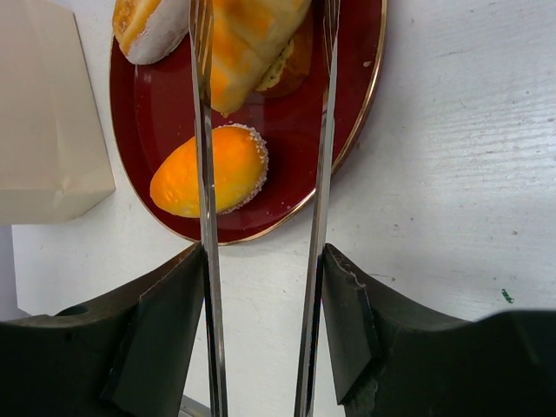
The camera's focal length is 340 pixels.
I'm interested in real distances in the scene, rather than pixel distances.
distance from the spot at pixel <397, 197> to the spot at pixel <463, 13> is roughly 10.8 cm
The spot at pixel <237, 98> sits 23.5 cm from the camera.
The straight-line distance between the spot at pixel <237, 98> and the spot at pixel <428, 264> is 16.5 cm.
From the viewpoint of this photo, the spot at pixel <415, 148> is 20.5 cm away.
